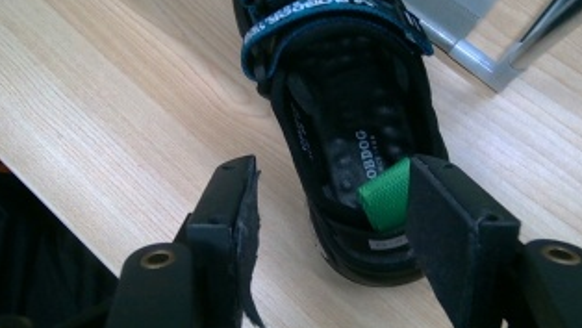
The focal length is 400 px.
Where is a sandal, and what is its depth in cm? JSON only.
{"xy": [353, 50], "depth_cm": 20.5}
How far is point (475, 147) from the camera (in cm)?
21.8
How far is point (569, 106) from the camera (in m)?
0.220
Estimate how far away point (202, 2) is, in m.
0.240
